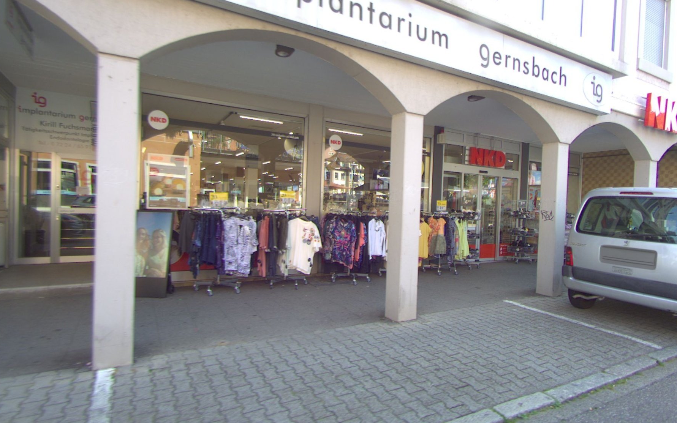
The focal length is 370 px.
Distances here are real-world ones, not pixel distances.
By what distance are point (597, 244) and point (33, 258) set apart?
31.4 ft

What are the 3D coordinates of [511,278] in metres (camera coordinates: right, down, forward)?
(3.47, 1.30, 7.49)

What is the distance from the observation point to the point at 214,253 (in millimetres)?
5523

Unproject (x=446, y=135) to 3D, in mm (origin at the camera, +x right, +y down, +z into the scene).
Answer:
(2660, -1806, 9254)

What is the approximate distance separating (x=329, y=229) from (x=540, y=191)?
3.76 meters

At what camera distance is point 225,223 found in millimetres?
5694

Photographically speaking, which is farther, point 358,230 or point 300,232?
point 358,230

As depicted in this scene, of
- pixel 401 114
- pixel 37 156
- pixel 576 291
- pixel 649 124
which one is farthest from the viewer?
pixel 37 156

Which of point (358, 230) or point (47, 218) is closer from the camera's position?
point (358, 230)

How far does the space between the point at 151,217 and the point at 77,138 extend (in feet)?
10.6

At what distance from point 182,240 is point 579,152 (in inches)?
477

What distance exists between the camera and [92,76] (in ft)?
10.2

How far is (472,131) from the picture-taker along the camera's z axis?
970 centimetres

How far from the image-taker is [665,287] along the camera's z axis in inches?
177

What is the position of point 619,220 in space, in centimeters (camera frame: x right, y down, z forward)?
(409, 13, 545)

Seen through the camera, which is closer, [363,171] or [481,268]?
[481,268]

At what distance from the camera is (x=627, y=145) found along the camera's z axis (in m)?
8.00

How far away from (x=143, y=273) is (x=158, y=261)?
0.25 m

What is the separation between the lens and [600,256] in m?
5.10

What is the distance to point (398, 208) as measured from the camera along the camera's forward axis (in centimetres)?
482

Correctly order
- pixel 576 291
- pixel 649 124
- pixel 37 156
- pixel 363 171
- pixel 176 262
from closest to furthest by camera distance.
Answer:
pixel 576 291, pixel 176 262, pixel 649 124, pixel 37 156, pixel 363 171

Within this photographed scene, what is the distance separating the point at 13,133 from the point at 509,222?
11.7 m

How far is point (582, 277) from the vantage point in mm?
5310
